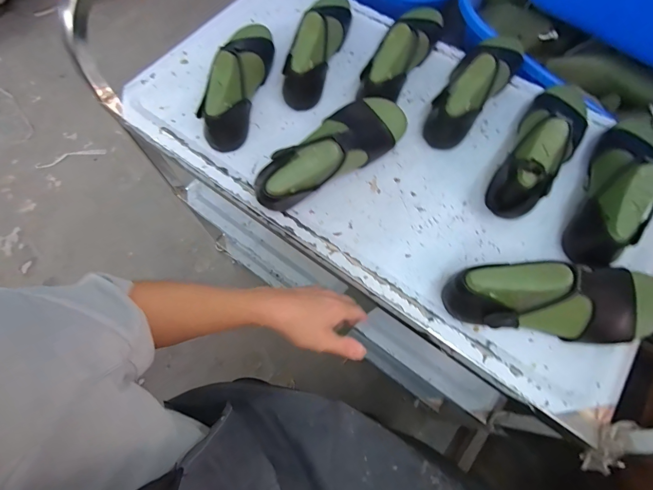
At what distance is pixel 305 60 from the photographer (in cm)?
46.8

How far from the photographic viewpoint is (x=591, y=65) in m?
0.586

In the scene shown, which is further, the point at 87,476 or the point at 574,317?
the point at 574,317

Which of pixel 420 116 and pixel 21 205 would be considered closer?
pixel 420 116

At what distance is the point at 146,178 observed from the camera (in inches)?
53.63

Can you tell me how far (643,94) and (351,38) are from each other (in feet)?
1.639

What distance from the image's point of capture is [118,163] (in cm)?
138.0

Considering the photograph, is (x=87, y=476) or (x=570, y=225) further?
(x=570, y=225)

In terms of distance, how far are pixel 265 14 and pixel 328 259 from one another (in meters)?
0.484

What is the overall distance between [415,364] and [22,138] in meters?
1.814

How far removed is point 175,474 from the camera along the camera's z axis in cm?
20.2

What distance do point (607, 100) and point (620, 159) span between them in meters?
0.289

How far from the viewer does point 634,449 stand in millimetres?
306

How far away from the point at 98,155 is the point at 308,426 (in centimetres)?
145.5

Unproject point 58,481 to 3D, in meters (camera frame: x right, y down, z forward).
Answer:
(-0.131, 0.116, 0.164)

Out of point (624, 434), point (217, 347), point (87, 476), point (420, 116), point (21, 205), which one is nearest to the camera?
point (87, 476)

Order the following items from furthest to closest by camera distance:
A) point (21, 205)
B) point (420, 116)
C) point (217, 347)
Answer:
point (21, 205), point (217, 347), point (420, 116)

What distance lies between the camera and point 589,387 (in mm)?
366

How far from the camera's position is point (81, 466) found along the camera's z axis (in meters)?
0.175

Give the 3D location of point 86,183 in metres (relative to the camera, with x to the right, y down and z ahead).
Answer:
(-0.972, -0.248, 1.356)

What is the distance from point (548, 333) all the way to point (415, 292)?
155 millimetres

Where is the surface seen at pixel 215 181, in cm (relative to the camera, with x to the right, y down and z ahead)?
(-16.0, -9.1, 48.3)

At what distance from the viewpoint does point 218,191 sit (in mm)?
481
